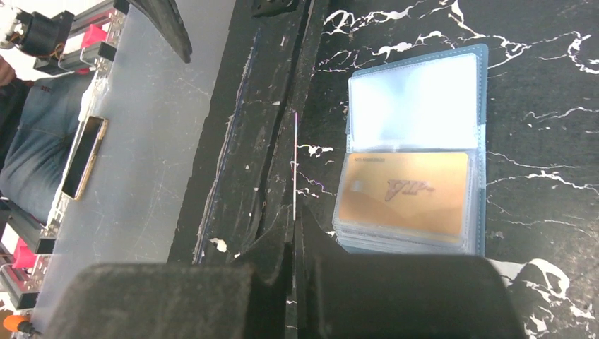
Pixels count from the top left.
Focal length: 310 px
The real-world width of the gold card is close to 5.3 centimetres.
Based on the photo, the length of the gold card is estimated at 8.4 centimetres.
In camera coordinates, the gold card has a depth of 21.3 centimetres.
